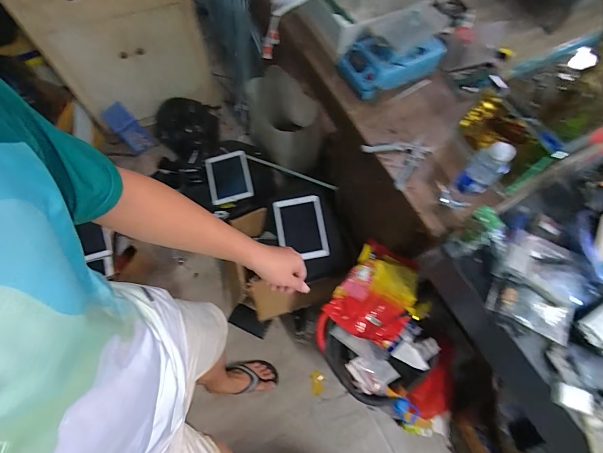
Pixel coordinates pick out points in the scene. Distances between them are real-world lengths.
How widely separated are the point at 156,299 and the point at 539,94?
0.928m

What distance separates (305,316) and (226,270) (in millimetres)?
375

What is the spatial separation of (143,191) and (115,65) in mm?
1290

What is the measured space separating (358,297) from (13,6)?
1.485 metres

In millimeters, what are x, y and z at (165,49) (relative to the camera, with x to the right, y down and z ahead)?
(-566, -735, 1417)

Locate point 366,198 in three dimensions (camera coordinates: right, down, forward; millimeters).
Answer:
(230, -100, 1206)

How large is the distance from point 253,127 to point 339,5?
74.5 cm

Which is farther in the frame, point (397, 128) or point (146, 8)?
point (146, 8)

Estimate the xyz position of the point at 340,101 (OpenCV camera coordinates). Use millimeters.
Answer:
(108, -346, 942)

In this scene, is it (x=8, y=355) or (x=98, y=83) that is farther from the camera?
(x=98, y=83)

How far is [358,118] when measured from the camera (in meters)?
0.909

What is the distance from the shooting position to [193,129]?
1.542m

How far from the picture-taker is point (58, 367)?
0.814ft

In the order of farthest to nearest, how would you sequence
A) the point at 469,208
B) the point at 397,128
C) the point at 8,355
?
the point at 397,128, the point at 469,208, the point at 8,355

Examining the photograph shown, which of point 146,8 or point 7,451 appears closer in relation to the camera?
point 7,451

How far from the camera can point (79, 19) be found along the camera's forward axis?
124.2cm

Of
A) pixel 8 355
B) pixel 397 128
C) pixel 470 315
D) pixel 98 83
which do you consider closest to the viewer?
pixel 8 355

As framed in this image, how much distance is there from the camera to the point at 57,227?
0.264 meters

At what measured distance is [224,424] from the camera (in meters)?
1.254

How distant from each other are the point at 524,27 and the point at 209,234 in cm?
218.7

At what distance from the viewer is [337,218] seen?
1.252m

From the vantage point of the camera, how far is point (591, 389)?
640 millimetres

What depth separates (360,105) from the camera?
3.013 ft
